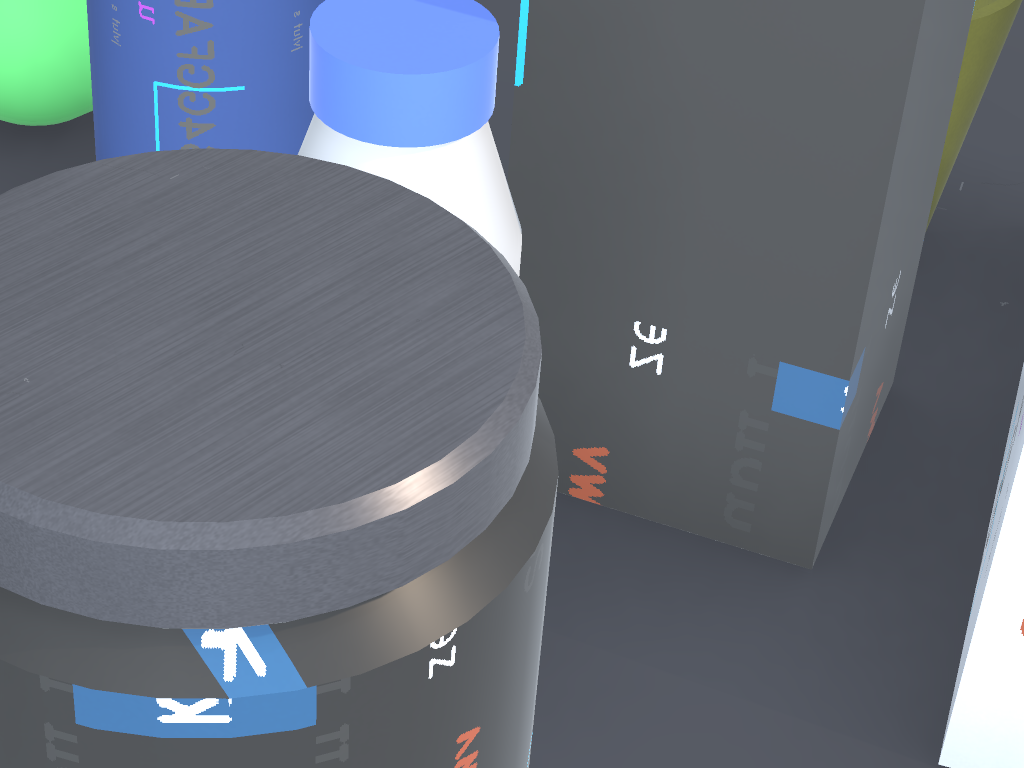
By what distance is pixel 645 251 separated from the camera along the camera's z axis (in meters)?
0.409

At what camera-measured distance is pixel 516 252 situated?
36.4cm

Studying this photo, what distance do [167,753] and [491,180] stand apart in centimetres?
14.5

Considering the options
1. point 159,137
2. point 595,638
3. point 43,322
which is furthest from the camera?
point 159,137

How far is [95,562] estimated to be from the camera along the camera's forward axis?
223 mm

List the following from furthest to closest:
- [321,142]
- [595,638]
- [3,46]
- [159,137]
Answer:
1. [3,46]
2. [159,137]
3. [595,638]
4. [321,142]

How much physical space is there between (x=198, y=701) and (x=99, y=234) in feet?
0.204

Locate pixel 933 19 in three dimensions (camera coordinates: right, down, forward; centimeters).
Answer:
(7.3, -6.3, 37.7)

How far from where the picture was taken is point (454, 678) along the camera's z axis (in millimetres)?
245

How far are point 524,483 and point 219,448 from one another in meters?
0.041

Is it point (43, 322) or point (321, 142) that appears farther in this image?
point (321, 142)

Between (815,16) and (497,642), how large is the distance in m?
0.159

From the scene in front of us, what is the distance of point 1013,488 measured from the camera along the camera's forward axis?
35.7cm

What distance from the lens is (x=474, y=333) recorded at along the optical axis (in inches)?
9.86

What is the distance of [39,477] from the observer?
0.740 feet

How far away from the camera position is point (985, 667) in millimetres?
380

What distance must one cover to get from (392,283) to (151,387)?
0.034 meters

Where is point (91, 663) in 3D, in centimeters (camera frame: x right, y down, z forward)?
(-4.4, 2.9, 23.0)

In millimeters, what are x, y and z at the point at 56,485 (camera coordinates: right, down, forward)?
(-47, 10, 225)

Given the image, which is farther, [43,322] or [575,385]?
[575,385]

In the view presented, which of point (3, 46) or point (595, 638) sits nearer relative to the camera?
point (595, 638)

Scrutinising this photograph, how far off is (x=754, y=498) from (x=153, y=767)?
8.48 inches

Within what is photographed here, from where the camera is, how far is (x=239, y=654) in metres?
0.231
